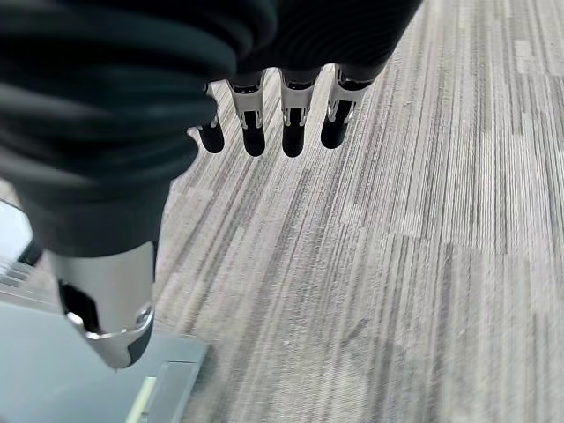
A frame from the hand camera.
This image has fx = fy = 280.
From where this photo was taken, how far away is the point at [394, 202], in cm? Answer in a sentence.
The camera is 52.1 centimeters from the point at [394, 202].
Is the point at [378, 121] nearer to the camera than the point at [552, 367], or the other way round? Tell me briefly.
Closer: the point at [552, 367]
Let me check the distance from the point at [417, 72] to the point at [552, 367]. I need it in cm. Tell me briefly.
Looks like 64.8 centimeters.
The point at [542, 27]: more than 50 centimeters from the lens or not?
yes
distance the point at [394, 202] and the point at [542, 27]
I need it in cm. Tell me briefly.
About 62.6 centimeters apart.
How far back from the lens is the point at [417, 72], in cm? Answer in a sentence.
The point at [417, 72] sits about 68.2 centimeters away.
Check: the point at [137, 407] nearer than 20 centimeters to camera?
no
